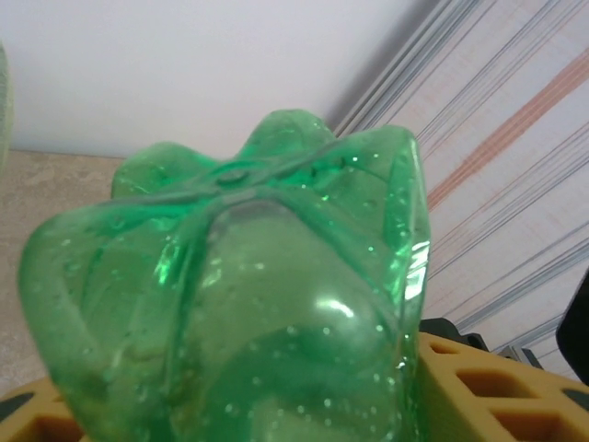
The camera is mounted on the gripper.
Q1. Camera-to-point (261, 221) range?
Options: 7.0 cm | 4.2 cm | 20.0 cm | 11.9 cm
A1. 7.0 cm

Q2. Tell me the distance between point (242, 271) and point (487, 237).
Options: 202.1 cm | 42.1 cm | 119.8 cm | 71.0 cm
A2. 71.0 cm

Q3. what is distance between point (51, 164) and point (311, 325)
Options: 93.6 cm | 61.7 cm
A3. 61.7 cm

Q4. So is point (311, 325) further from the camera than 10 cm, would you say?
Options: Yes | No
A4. No

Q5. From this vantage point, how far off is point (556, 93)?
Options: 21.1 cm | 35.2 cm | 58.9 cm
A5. 58.9 cm

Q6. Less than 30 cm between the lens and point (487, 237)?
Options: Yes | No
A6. No

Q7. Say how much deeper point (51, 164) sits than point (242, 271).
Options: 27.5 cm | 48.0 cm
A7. 48.0 cm

